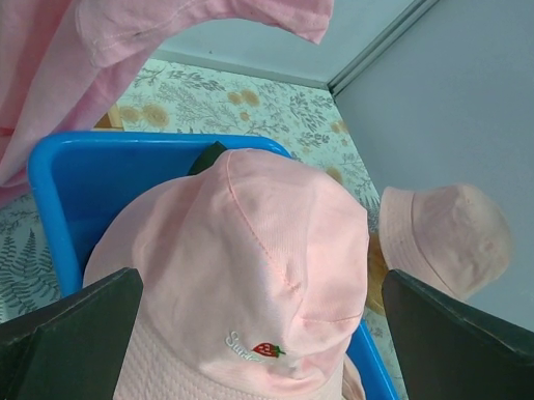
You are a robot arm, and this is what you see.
the blue bin located at <86, 175> lateral position vs fingertips ... left by 17.6 centimeters
end effector tip to the small strawberry emblem located at <269, 349> distance ... 10.3 centimeters
TCP to the blue bin located at <86, 175> along tool axis ... 21.0 centimeters
